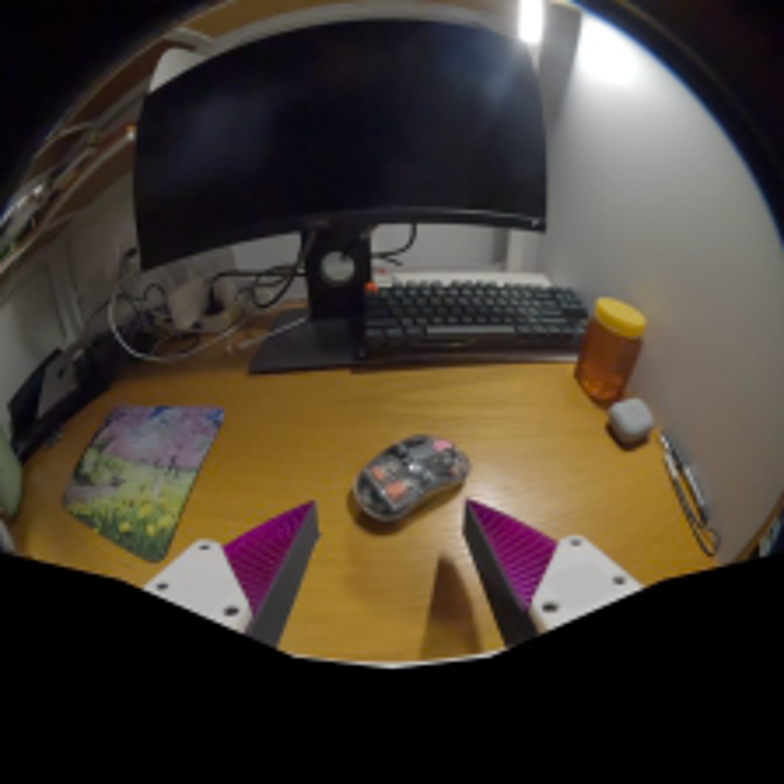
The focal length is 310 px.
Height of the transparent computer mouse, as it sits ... 3.1 centimetres.
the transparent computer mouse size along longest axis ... 8.6 centimetres.
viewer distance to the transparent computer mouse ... 23.0 centimetres.
